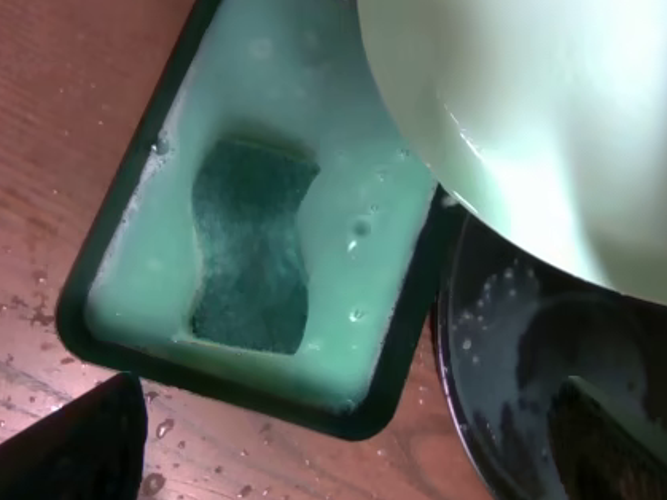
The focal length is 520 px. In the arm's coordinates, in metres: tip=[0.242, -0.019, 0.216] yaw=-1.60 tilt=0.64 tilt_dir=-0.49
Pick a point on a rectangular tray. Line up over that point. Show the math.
Rectangular tray: pixel (234, 387)
Where the gripper would land: (230, 316)
Error right in the image ≈ 0.005 m
Error up in the image ≈ -0.042 m
Image right, in the arm's axes = (cos(yaw), sin(yaw)) = (cos(-1.60), sin(-1.60)) = (-0.029, -1.000)
Image up, in the arm's axes = (-sin(yaw), cos(yaw)) = (1.000, -0.029)
Move = error right * image right + error up * image up = 0.005 * (-0.029, -1.000) + (-0.042) * (1.000, -0.029) = (-0.042, -0.004) m
New position = tip + move = (0.242, -0.019) + (-0.042, -0.004) = (0.200, -0.023) m
Distance to move = sqrt((-0.042)^2 + (-0.004)^2) = 0.042 m
Lined up before the move (within 0.02 m)? 0.042 >= 0.02, so no
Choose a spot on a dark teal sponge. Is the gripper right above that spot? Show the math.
Dark teal sponge: pixel (252, 244)
Where the gripper would land: (230, 316)
Error right in the image ≈ 0.012 m
Error up in the image ≈ 0.041 m
Image right, in the arm's axes = (cos(yaw), sin(yaw)) = (cos(-1.60), sin(-1.60)) = (-0.029, -1.000)
Image up, in the arm's axes = (-sin(yaw), cos(yaw)) = (1.000, -0.029)
Move = error right * image right + error up * image up = 0.012 * (-0.029, -1.000) + 0.041 * (1.000, -0.029) = (0.041, -0.013) m
New position = tip + move = (0.242, -0.019) + (0.041, -0.013) = (0.283, -0.032) m
Distance to move = sqrt(0.041^2 + (-0.013)^2) = 0.043 m
Lined up (within 0.02 m)? 0.043 >= 0.02, so no
